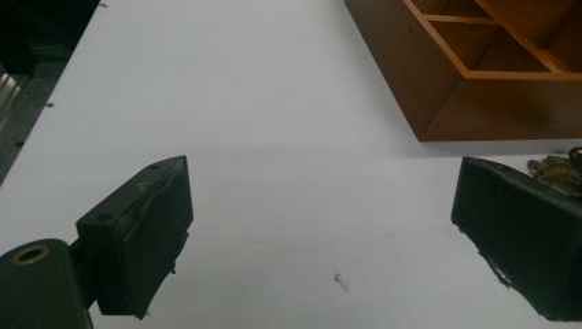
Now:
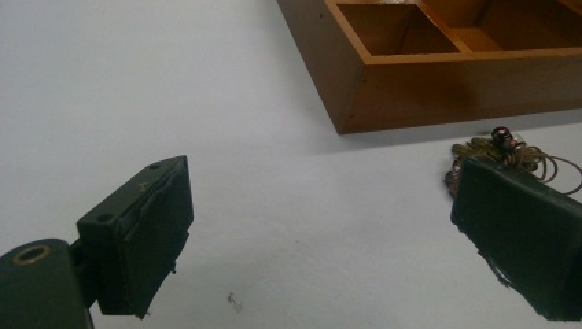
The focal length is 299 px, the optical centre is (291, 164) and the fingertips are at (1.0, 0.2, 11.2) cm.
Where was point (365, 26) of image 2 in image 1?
[451, 42]
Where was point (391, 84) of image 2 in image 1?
[482, 97]
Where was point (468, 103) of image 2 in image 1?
[548, 122]
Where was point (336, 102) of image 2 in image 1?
[421, 110]
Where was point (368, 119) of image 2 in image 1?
[450, 130]
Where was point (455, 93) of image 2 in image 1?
[538, 111]
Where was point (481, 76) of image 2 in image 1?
[565, 96]
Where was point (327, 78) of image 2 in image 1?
[410, 88]
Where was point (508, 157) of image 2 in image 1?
out of view
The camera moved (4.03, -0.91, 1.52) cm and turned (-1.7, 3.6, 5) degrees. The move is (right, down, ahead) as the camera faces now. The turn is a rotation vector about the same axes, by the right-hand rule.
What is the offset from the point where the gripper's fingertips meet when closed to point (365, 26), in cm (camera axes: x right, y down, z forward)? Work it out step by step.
Match in image 1: (451, 42)
Lens distortion: small
With the camera's turn undone = (451, 42) rotated by (1.7, -3.6, -5) degrees = (418, 23)
Disparity in x = 418 - 365 = 53 px
Pixels from centre = 418 - 291 = 127 px
Depth = (focal length · move right - pixels from centre · move ahead) / disparity = (299 · 4.03 - 127 · 1.52) / 53 = (1204.97 - 193.04) / 53 = 1011.93 / 53 = 19.1 cm
Right of the camera = (x - centre x) · depth / focal length = (365 - 291) · 19.1 / 299 = 4.7 cm
Down from the camera = (y - centre y) · depth / focal length = (26 - 164) · 19.1 / 299 = -8.8 cm
From the fingertips = (right, down, depth) - fingertips = (4.7, -8.8, 19.1) - (1.0, 0.2, 11.2) = (3.7, -9.0, 7.9) cm
Between the fingers? no
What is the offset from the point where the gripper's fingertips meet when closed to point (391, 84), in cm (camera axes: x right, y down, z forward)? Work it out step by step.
Match in image 1: (482, 97)
Lens distortion: small
With the camera's turn undone = (482, 97) rotated by (1.7, -3.6, -5) degrees = (451, 75)
Disparity in x = 451 - 391 = 60 px
Pixels from centre = 451 - 291 = 160 px
Depth = (focal length · move right - pixels from centre · move ahead) / disparity = (299 · 4.03 - 160 · 1.52) / 60 = (1204.97 - 243.2) / 60 = 961.77 / 60 = 16.0 cm
Right of the camera = (x - centre x) · depth / focal length = (391 - 291) · 16.0 / 299 = 5.4 cm
Down from the camera = (y - centre y) · depth / focal length = (84 - 164) · 16.0 / 299 = -4.3 cm
From the fingertips = (right, down, depth) - fingertips = (5.4, -4.3, 16.0) - (1.0, 0.2, 11.2) = (4.4, -4.5, 4.8) cm
Between the fingers? no
